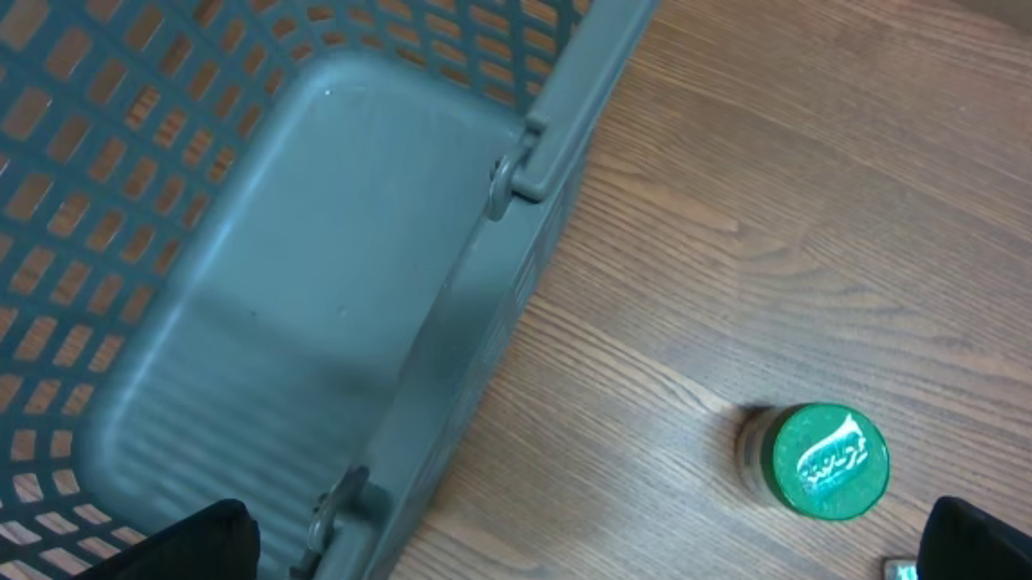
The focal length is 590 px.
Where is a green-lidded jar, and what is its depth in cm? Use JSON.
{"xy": [810, 445], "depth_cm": 32.6}
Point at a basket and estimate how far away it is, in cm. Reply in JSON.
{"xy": [288, 168], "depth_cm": 44.3}
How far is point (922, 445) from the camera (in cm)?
40.7
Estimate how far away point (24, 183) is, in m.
0.29
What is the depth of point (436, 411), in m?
0.15
